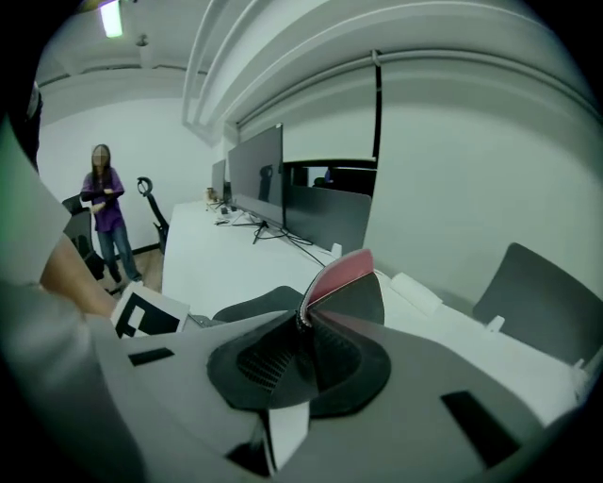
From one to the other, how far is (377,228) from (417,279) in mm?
326

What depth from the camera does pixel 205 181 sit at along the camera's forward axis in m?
2.008

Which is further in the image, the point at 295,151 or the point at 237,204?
the point at 295,151

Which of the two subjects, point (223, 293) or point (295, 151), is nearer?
point (223, 293)

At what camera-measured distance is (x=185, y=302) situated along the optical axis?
29.2 cm

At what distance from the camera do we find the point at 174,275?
0.374 metres

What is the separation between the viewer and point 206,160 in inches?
75.36

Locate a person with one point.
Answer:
(108,203)

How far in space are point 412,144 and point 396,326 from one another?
2.253ft

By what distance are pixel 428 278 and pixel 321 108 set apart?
1.122 metres

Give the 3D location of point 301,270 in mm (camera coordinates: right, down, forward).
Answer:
(-5, 102, 472)

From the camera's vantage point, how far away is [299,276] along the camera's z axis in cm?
43.8

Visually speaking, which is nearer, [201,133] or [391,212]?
[391,212]

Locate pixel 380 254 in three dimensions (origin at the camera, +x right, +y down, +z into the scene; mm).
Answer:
(404, 75, 695)

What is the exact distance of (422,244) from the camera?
0.531m

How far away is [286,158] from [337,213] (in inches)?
31.88

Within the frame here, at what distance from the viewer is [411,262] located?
1.917 ft

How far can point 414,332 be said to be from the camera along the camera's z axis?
0.811 feet
